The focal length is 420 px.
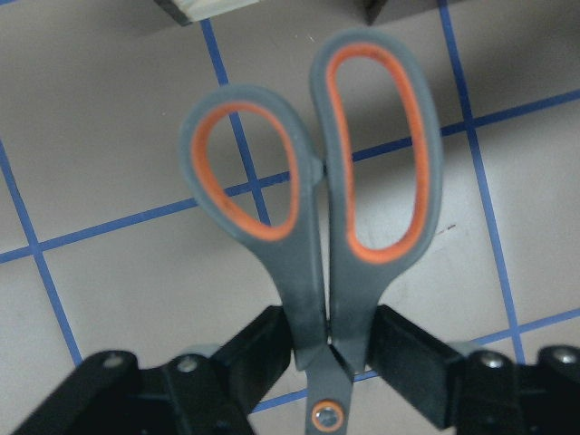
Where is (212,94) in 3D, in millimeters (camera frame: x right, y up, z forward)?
(-35, 53, 182)

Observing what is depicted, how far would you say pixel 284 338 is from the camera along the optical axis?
0.402 ft

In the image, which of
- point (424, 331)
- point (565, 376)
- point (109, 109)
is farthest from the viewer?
point (109, 109)

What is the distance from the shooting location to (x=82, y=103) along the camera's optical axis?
43.6 centimetres

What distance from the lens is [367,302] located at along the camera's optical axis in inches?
4.68

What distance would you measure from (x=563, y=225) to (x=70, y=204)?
539mm

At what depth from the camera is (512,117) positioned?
18.19 inches

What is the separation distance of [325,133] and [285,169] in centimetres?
33.6

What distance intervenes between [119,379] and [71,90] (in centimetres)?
43.1

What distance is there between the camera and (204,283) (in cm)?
45.1

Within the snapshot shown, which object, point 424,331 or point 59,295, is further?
point 59,295

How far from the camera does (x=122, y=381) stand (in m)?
0.090

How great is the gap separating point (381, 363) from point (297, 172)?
6.0cm

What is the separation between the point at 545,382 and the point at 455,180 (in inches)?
15.57

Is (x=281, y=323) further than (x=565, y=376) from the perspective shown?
Yes

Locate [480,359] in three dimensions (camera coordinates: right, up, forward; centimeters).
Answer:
(4.1, -3.2, 9.2)

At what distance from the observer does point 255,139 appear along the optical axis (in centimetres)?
44.8

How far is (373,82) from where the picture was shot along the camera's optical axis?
1.484 ft

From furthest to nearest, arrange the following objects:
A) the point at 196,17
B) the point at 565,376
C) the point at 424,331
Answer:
the point at 196,17 → the point at 424,331 → the point at 565,376

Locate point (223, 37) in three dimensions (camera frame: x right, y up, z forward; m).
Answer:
(-0.074, 0.189, 0.442)

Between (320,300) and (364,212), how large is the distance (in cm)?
34.7

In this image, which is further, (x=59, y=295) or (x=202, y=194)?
(x=59, y=295)

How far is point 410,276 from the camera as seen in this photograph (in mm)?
464
